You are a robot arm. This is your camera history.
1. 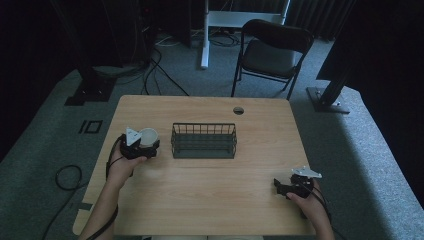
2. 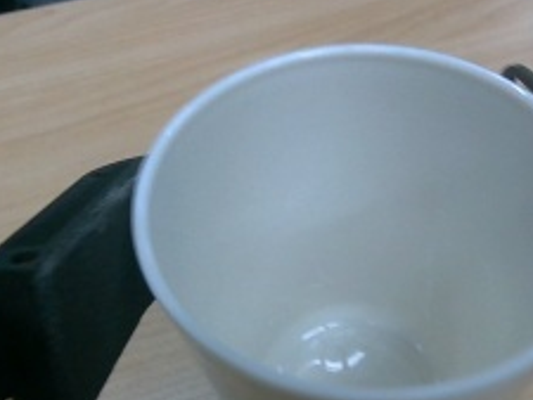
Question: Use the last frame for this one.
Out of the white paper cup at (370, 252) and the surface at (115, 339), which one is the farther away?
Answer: The white paper cup at (370, 252)

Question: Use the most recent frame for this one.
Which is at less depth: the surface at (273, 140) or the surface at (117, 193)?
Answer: The surface at (117, 193)

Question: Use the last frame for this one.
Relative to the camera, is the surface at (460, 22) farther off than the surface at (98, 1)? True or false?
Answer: False

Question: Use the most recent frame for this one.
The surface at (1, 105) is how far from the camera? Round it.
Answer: 28cm

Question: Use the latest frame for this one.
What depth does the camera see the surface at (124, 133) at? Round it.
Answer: 25cm

